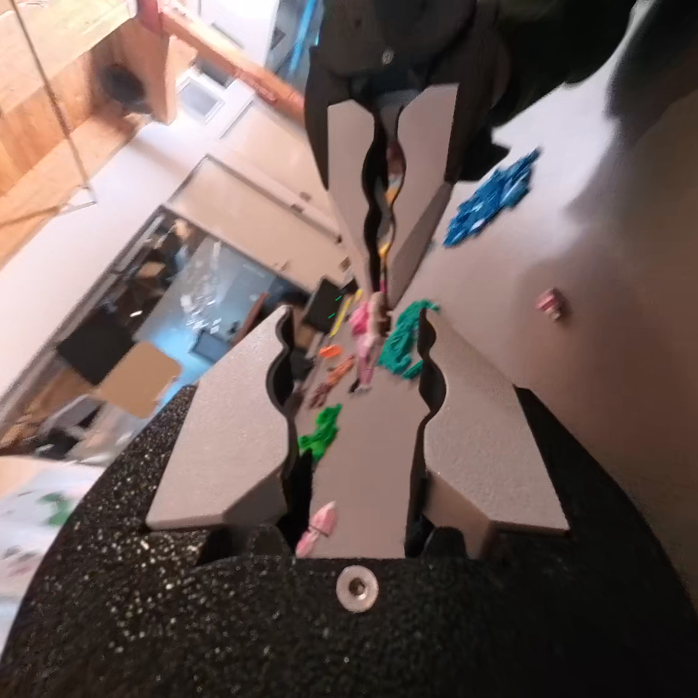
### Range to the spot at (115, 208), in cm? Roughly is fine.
About 383cm.

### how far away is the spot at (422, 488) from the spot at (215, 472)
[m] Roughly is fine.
Roughly 0.04m.

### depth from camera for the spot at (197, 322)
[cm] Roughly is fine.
400cm, roughly.

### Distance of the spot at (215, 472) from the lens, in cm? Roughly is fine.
That's 7cm.

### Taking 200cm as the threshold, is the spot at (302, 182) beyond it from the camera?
Yes.

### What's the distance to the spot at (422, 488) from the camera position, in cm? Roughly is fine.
The camera is 7cm from the spot at (422, 488).

